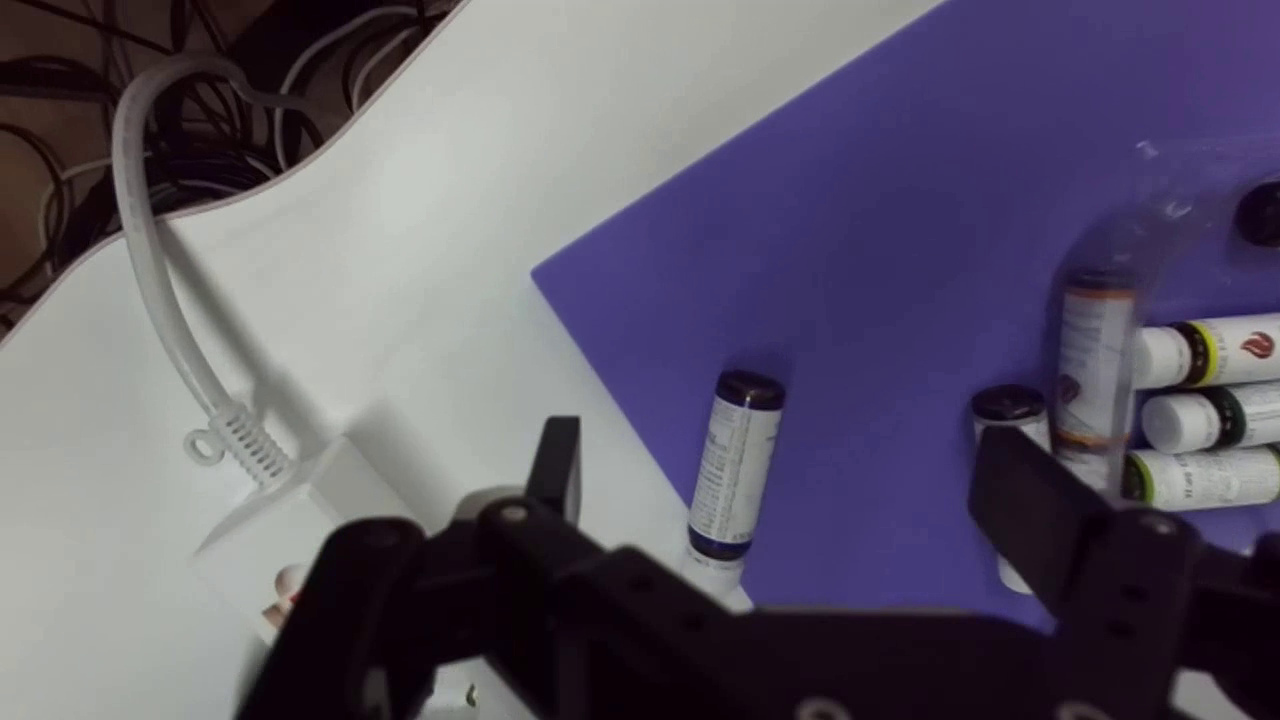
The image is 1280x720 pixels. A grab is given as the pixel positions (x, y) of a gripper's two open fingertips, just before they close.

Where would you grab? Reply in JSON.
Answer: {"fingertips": [[171, 450], [277, 370]]}

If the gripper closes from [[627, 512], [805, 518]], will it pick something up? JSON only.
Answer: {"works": true}

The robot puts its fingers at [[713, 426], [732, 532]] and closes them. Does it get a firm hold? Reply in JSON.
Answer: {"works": false, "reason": "too_narrow"}

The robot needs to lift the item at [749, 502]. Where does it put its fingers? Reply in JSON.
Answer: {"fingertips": [[665, 469], [784, 483]]}

